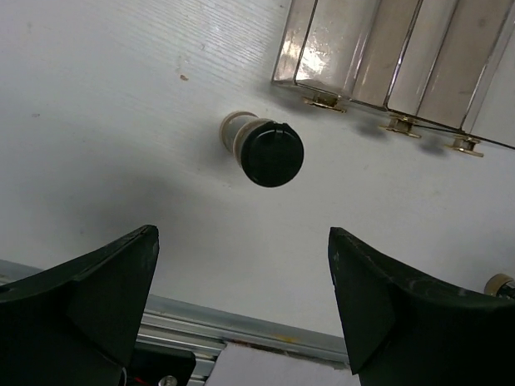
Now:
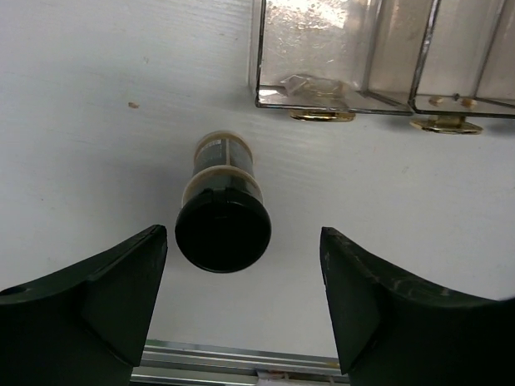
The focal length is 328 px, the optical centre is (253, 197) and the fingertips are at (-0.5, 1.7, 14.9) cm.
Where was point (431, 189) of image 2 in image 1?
[381, 185]
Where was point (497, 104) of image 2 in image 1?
[431, 122]
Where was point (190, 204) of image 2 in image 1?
[254, 133]
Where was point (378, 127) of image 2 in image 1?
[352, 131]
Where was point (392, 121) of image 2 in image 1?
[362, 128]
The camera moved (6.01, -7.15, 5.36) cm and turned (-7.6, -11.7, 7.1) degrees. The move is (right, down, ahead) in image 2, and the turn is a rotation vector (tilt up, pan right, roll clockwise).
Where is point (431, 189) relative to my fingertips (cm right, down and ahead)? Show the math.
In image 1: (381, 185)
Lens distortion: small
Without the rotation = (381, 185) rotated by (7.6, 11.7, -7.1) degrees = (464, 115)
Parallax in y = 115 - 189 = -74 px
Pixels from centre = 115 - 197 = -82 px
Depth = (focal length × move down - pixels from centre × move ahead) / parallax = (328 × (-7.15) - (-82) × 5.36) / (-74) = (-2345.2 - (-439.52)) / (-74) = -1905.68 / (-74) = 25.8 cm
Right of the camera ≈ 14.2 cm
Down from the camera ≈ -0.6 cm
Offset = (right, down, depth) - fingertips = (14.2, -0.6, 25.8) - (-0.5, 1.7, 14.9) = (14.7, -2.3, 10.9) cm
If I closed now, would that point be between the fingertips? no
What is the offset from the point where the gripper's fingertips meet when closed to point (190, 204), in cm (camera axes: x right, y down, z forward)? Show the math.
In image 1: (254, 133)
Lens distortion: small
Without the rotation = (254, 133) rotated by (7.6, 11.7, -7.1) degrees = (312, 81)
Parallax in y = 81 - 204 = -123 px
Pixels from centre = 81 - 197 = -116 px
Depth = (focal length × move down - pixels from centre × move ahead) / parallax = (328 × (-7.15) - (-116) × 5.36) / (-123) = (-2345.2 - (-621.76)) / (-123) = -1723.44 / (-123) = 14.0 cm
Right of the camera = (x - centre x) × depth / focal length = (190 - 253) × 14.0 / 328 = -2.7 cm
Down from the camera = (y - centre y) × depth / focal length = (204 - 197) × 14.0 / 328 = 0.3 cm
Offset = (right, down, depth) - fingertips = (-2.7, 0.3, 14.0) - (-0.5, 1.7, 14.9) = (-2.2, -1.4, -0.9) cm
If I closed now, would that point be between the fingertips? maybe
